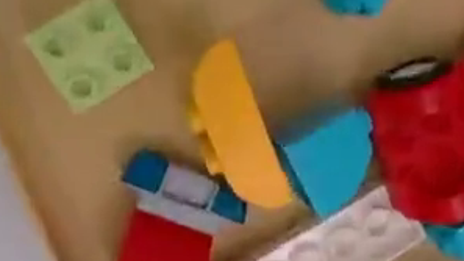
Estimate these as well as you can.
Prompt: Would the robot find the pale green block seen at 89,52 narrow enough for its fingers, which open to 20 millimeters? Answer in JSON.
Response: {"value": false}

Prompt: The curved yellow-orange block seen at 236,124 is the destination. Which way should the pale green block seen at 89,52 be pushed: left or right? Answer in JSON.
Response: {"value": "right"}

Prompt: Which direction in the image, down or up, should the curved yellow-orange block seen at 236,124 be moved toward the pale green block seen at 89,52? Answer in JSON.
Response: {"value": "up"}

